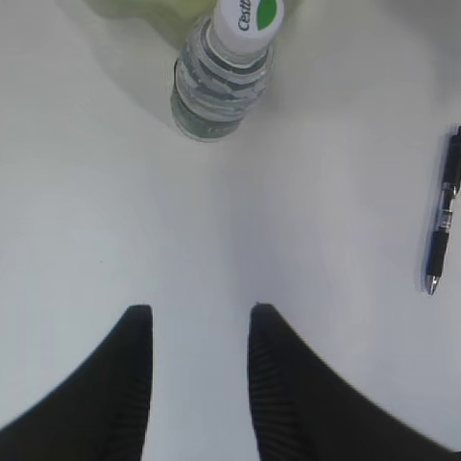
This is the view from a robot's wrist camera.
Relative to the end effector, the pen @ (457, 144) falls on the right.
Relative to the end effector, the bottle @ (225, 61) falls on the right.
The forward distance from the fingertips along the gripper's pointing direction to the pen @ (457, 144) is 31 cm.
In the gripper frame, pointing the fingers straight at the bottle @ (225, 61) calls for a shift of 1 cm to the right and 6 cm up.
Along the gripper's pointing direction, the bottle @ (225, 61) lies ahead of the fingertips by 17 cm.
